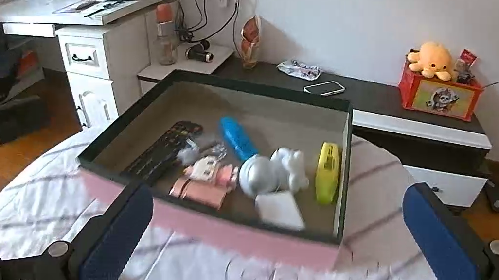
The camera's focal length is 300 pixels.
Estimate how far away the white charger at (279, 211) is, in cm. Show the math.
Real size ≈ 4.0 cm
Edge pixels: (258, 214), (299, 210)
Apparent size = sqrt((299 - 258)^2 + (214 - 210)^2) = 41 px
Distance = focal length * real size / apparent size = 300 * 4.0 / 41 = 29.3 cm
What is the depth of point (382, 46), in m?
1.23
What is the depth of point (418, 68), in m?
1.06
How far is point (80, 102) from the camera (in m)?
1.10
